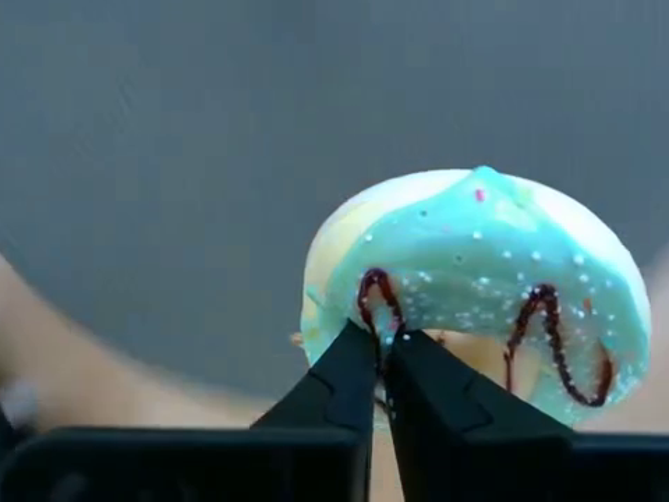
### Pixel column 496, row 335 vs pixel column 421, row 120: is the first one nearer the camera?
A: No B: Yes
B

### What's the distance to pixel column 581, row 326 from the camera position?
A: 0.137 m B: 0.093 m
B

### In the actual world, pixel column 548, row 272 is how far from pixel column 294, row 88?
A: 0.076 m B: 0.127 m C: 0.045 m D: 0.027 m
B

